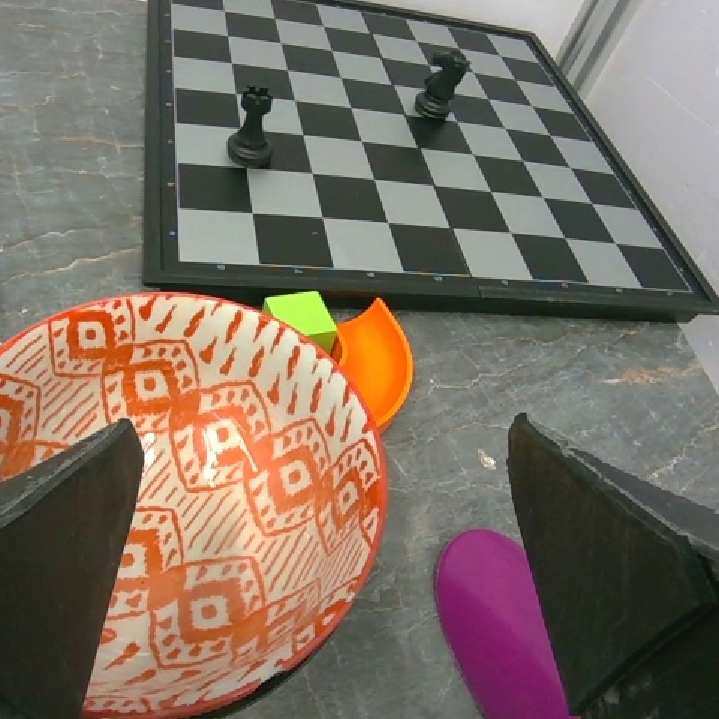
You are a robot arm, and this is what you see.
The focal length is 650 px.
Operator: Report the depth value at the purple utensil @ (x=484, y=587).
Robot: Measured from the camera, the purple utensil @ (x=484, y=587) is 23 cm away.
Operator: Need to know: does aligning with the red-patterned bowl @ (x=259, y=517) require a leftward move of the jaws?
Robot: Yes
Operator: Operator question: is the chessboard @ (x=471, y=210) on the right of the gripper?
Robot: Yes
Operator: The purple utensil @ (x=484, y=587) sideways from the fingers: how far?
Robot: The off-center distance of the purple utensil @ (x=484, y=587) from the gripper centerline is 6 cm right.
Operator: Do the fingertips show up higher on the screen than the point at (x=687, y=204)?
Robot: No.
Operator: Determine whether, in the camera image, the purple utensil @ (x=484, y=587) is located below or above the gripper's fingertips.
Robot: In the camera image, the purple utensil @ (x=484, y=587) is below the gripper's fingertips.
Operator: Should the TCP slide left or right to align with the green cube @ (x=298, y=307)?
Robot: With respect to the fingers, the green cube @ (x=298, y=307) is located on the left.
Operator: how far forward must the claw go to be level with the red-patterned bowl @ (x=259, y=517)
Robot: To be level with the red-patterned bowl @ (x=259, y=517), the gripper must still advance 1 cm.
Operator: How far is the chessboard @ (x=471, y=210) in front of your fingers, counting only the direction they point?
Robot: The forward offset of the chessboard @ (x=471, y=210) from the gripper's fingertips along the gripper's pointing direction is 21 cm.
